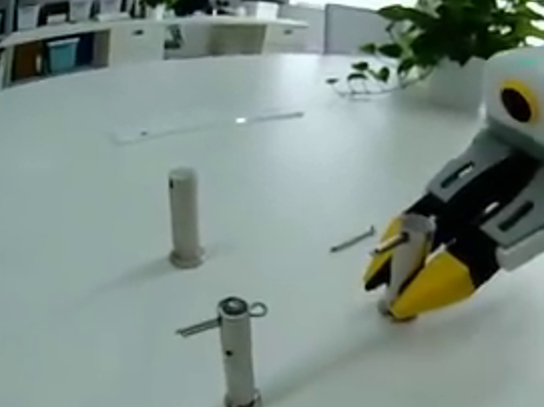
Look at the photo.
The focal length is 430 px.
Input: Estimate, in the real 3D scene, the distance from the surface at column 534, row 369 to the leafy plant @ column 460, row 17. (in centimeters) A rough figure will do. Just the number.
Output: 79
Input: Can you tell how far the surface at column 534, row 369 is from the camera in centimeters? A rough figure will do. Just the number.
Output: 21
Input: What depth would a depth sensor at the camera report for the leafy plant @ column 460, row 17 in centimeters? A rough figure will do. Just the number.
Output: 78
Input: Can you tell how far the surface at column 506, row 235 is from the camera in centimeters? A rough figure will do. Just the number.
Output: 20
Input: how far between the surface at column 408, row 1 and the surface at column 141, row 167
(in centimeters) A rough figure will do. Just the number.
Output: 313
